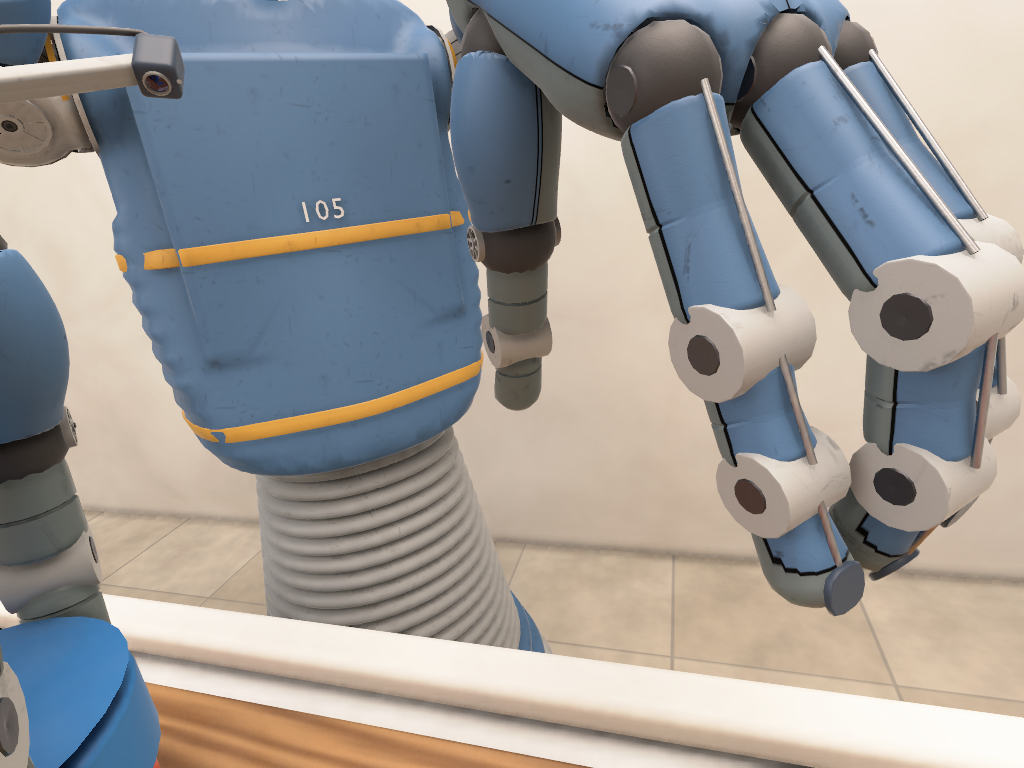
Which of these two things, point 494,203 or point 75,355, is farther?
point 75,355

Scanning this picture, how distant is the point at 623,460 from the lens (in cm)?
157.1

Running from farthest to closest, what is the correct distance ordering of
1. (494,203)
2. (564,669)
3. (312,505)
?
(312,505), (564,669), (494,203)

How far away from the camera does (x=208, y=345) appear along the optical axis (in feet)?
2.219

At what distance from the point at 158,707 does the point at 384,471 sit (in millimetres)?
417

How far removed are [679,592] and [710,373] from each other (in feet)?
4.936

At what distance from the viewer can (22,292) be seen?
0.581 feet

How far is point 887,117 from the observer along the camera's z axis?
0.163 metres

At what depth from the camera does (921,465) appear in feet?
0.460

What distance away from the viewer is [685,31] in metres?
0.136

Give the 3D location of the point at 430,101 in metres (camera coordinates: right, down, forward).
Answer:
(-0.107, -0.373, 0.733)

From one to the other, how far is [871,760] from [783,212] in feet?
3.886

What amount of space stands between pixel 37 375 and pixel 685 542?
5.362 ft

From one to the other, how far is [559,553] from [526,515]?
15.1 centimetres

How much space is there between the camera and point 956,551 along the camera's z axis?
1.408m

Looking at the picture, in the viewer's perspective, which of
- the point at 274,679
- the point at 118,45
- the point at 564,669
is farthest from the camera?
the point at 118,45

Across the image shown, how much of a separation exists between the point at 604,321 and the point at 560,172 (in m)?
0.384

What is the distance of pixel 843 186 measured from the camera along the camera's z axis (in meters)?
0.141

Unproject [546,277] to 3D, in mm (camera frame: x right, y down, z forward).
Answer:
(17, -52, 270)

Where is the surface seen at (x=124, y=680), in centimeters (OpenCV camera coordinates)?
(-13.1, 10.0, 18.8)

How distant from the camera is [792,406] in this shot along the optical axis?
144mm

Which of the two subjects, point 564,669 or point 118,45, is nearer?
point 564,669

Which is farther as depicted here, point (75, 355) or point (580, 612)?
point (75, 355)
